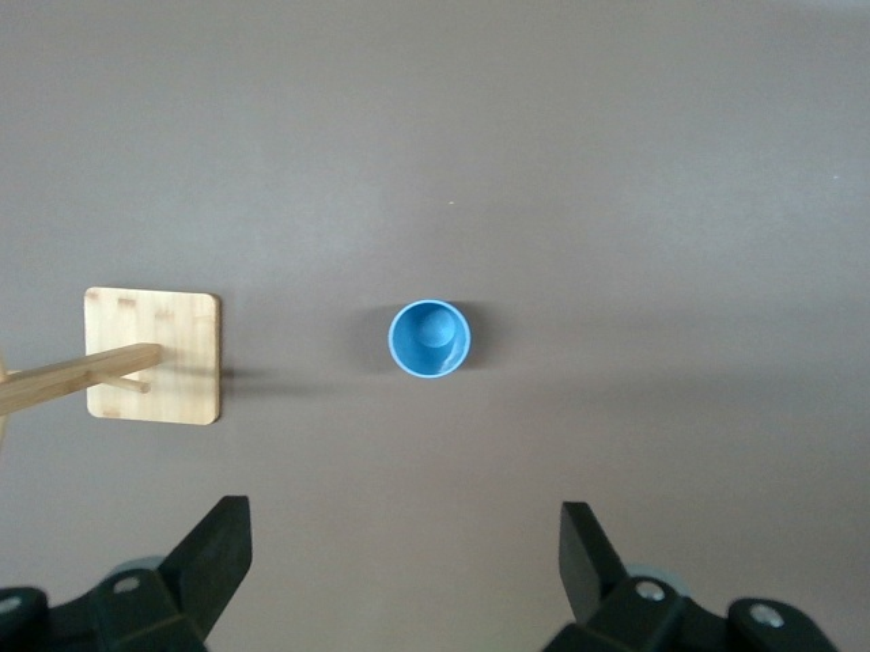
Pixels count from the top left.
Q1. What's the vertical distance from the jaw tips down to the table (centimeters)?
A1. 45.9 cm

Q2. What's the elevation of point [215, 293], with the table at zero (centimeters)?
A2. 0.0 cm

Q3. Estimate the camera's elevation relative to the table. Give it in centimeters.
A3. 61.5 cm

